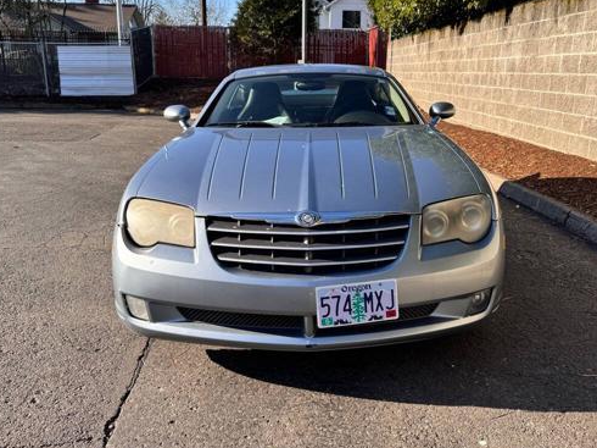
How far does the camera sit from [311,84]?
4.20 metres

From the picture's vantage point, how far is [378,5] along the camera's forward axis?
14.9 meters

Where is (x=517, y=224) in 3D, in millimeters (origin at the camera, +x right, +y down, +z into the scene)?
(2038, -1, 4942)

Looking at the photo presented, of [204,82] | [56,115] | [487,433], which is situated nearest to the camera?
[487,433]

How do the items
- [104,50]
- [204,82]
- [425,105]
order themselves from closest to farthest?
1. [425,105]
2. [104,50]
3. [204,82]

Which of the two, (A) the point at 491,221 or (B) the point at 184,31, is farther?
(B) the point at 184,31

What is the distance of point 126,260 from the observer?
250 cm

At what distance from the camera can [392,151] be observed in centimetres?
299

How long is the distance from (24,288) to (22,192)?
3.08 meters

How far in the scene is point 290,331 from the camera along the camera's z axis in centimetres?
238

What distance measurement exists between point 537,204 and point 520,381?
3.21m

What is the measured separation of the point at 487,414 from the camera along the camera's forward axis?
7.70 ft

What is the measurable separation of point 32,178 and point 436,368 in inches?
242

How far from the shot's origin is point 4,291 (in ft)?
12.1

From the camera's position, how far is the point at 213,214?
2.43 meters

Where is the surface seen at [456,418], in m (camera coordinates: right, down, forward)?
(0.68, 0.84, 2.33)

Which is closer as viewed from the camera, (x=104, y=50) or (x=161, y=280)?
(x=161, y=280)

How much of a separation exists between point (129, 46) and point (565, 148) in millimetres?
15106

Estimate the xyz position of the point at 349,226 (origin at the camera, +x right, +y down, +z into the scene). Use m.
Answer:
(0.22, 0.01, 2.37)

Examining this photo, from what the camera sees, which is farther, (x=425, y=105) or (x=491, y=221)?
(x=425, y=105)

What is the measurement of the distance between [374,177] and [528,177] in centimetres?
425

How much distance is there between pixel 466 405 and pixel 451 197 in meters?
0.95

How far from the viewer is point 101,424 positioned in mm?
2334
